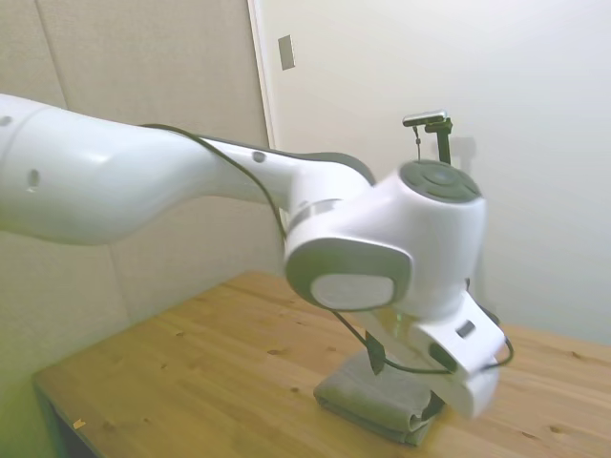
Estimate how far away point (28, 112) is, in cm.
28.0
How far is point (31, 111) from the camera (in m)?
0.28
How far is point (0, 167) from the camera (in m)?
0.26
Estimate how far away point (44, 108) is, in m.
0.29
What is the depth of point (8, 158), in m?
0.26
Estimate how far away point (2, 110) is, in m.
0.27
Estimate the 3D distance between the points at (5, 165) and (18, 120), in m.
0.04
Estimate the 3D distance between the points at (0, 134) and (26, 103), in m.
0.04
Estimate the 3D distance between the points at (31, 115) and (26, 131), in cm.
1.7
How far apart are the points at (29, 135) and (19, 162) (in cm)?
2.2
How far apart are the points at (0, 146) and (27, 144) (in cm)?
1.6
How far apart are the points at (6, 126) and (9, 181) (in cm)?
4.1
